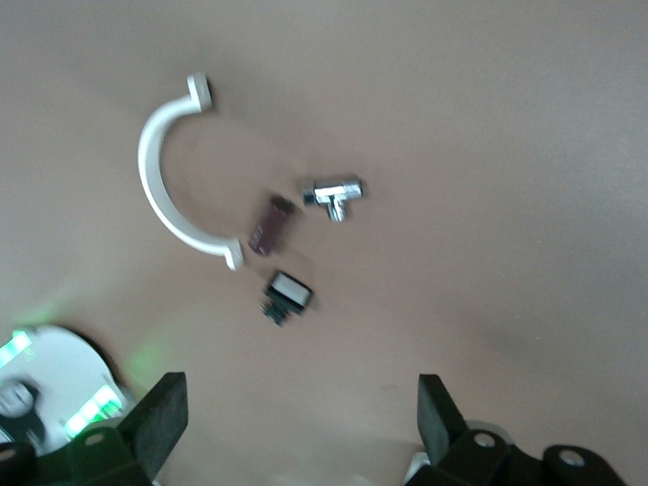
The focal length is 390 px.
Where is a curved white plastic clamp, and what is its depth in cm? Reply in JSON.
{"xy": [152, 176], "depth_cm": 42.6}
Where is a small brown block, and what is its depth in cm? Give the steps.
Location: (269, 224)
Edges: (257, 254), (285, 199)
Apparent size = sqrt((285 - 257)^2 + (254 - 199)^2) = 62 px
Real size: about 6.6 cm
Distance = focal length * real size / apparent size = 390 * 6.6 / 62 = 41.5 cm
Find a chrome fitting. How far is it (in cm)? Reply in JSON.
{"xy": [334, 194], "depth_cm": 38.1}
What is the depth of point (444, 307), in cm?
42.8
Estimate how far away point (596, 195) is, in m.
0.345
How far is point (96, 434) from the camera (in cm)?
10.7
